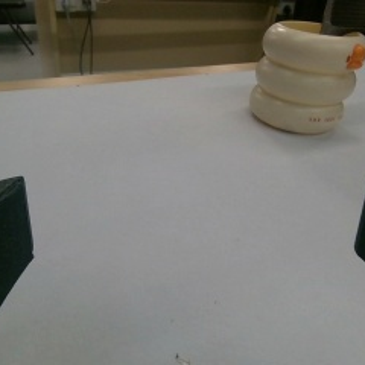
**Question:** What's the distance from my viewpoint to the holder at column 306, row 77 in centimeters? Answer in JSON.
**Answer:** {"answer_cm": 32}

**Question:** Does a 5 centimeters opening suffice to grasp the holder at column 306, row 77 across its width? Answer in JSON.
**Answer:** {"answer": false}

